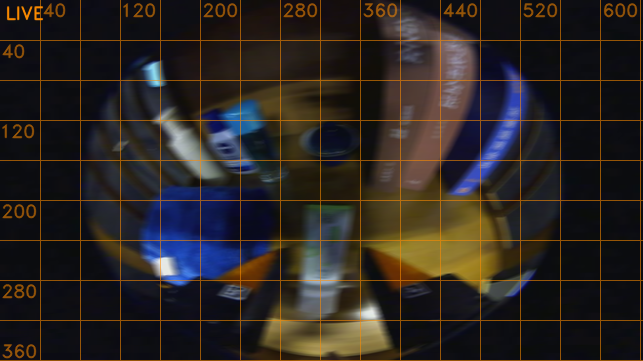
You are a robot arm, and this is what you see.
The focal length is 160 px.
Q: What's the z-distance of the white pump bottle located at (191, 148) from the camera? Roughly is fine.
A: 17 cm
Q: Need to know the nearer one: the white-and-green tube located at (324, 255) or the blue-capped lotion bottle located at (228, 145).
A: the white-and-green tube
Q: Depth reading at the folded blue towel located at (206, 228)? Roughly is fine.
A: 13 cm
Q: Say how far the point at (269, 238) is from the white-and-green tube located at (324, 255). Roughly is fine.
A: 7 cm
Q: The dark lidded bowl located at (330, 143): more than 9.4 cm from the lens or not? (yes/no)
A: yes
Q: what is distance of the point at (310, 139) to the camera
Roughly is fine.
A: 21 cm
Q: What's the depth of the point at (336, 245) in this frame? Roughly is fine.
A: 17 cm
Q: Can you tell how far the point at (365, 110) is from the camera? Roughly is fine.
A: 25 cm
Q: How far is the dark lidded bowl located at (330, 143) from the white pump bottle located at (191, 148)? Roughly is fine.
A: 20 cm
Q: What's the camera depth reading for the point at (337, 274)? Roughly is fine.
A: 15 cm
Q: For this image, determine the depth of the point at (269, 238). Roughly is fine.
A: 18 cm
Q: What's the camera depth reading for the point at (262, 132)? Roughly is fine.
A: 16 cm
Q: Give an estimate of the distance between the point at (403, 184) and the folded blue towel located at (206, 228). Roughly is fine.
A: 24 cm
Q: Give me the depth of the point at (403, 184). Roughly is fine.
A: 20 cm
